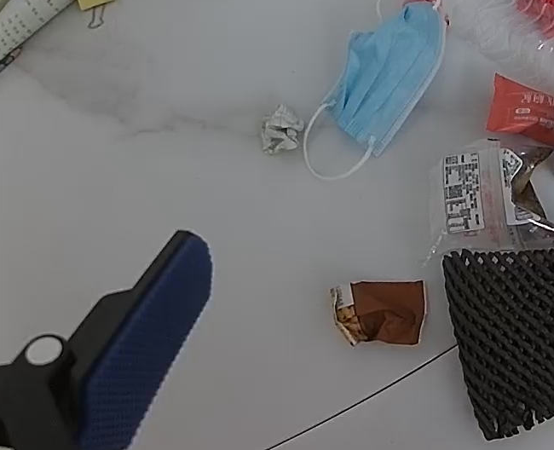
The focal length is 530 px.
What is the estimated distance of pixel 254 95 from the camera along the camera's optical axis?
47.1cm

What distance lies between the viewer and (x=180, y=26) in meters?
0.534

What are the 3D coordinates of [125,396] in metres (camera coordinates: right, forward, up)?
(-0.029, 0.091, -0.032)

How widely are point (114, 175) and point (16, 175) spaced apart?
0.134 meters

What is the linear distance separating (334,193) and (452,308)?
13.3cm

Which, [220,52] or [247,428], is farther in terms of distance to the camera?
[220,52]

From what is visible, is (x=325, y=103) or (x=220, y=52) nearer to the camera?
(x=325, y=103)

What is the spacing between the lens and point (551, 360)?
305mm

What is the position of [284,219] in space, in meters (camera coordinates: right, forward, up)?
(0.006, 0.417, 0.004)

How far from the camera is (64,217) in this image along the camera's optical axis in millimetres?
479

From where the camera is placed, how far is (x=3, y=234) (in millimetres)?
493

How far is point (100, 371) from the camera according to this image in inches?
3.30

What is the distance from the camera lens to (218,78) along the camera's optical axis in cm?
49.0

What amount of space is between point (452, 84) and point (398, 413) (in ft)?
0.901

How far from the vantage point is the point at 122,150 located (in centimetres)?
48.9

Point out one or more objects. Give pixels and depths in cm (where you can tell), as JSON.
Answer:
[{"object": "black foam net", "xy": [535, 334]}, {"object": "orange packet", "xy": [531, 112], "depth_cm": 36.5}, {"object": "blue face mask", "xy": [386, 78], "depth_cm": 39.5}, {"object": "brown wrapper", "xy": [386, 310], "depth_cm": 35.0}, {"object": "clear crushed bottle", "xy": [522, 40]}]

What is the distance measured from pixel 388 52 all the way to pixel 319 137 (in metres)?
0.093

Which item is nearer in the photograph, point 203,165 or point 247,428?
point 247,428
